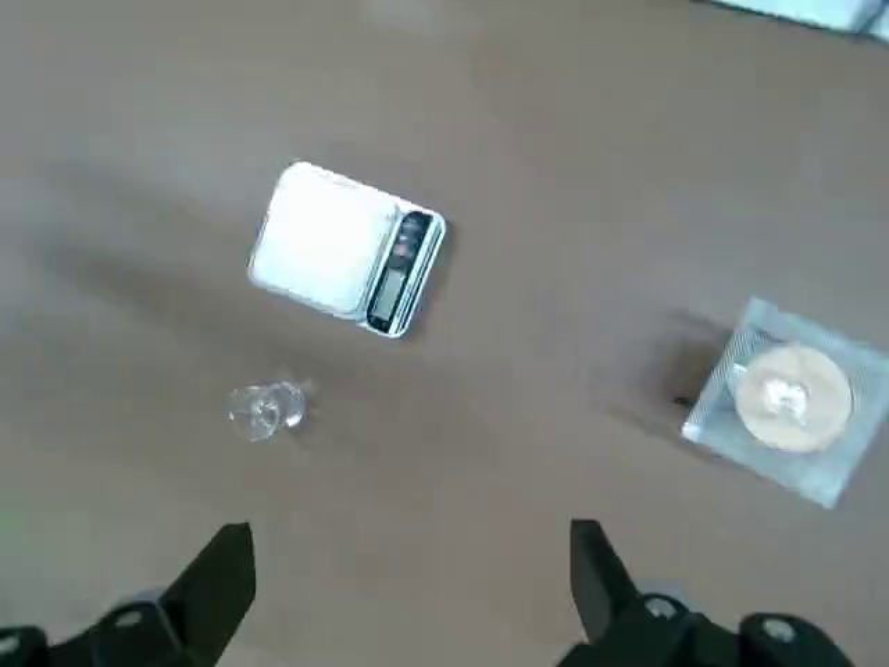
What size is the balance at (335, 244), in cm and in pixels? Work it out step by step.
True size: about 19.9 cm
Edges: (265, 217), (425, 280)
Size in pixels = sqrt((425 - 265)^2 + (280 - 217)^2) = 172 px
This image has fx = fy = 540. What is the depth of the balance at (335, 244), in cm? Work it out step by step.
Distance from the camera = focal length * true size / size in pixels = 540 * 19.9 / 172 = 62.5 cm
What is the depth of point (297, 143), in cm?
64.8
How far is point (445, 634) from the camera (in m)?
0.605
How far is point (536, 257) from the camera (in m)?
0.591
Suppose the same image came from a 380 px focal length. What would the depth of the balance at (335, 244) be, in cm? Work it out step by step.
Distance from the camera = focal length * true size / size in pixels = 380 * 19.9 / 172 = 44.0 cm
